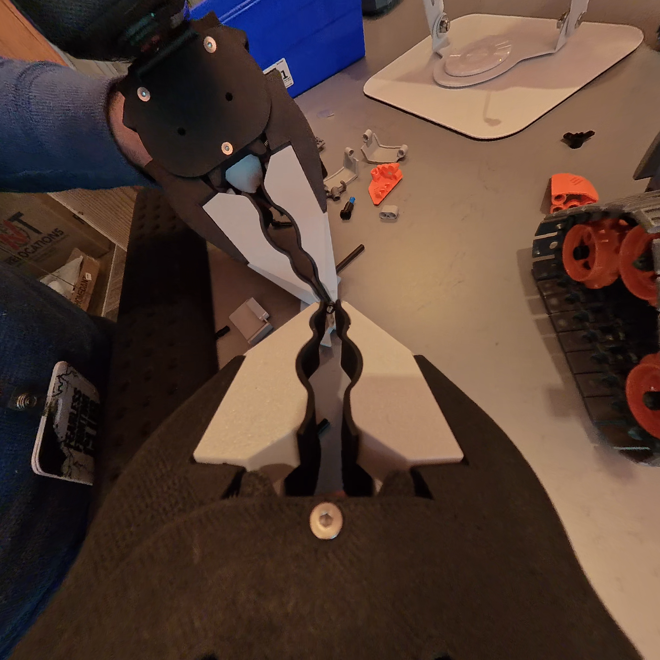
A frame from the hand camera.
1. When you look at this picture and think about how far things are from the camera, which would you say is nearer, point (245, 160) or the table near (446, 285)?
Point (245, 160).
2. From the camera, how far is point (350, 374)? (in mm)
108 mm.
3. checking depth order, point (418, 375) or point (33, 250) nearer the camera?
Point (418, 375).
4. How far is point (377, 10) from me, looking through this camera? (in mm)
437 mm.
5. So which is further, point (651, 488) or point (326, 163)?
Point (326, 163).
